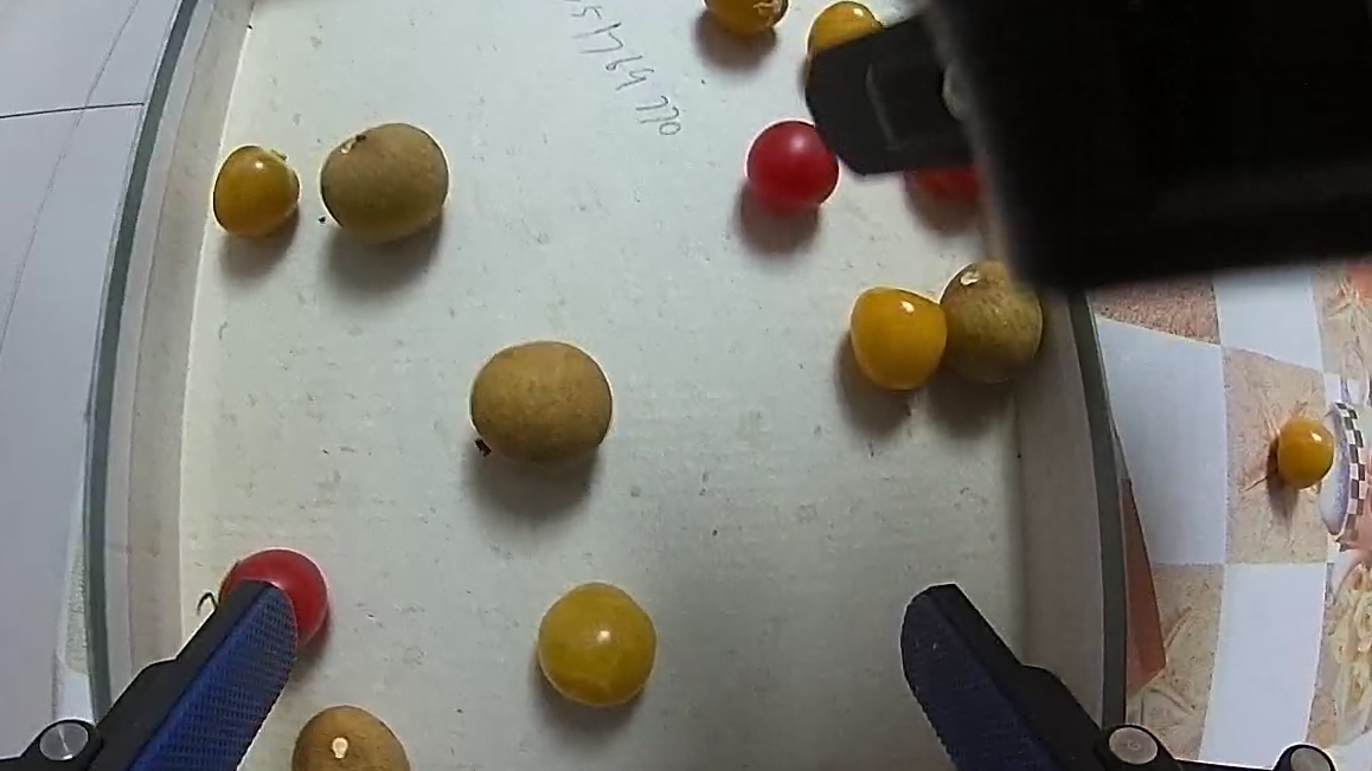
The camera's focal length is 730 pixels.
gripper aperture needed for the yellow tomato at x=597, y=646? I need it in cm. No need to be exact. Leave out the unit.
2
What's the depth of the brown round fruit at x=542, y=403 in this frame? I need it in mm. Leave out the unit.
132
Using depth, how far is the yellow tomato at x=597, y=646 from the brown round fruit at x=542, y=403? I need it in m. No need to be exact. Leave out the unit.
0.05
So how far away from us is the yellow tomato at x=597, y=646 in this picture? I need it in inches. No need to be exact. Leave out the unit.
5
